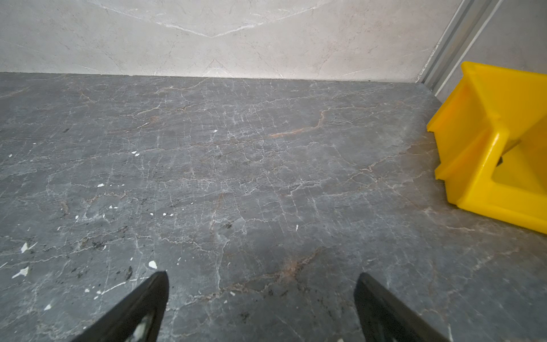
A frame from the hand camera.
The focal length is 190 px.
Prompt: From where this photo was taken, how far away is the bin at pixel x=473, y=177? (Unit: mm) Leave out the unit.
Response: 166

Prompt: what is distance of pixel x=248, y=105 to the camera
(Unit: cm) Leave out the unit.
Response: 32.1

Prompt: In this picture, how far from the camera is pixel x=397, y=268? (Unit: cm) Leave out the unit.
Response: 16.4

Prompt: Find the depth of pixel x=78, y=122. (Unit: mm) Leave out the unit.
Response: 293

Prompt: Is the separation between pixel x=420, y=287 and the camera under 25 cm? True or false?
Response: true

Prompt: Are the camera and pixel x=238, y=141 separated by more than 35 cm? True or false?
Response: false

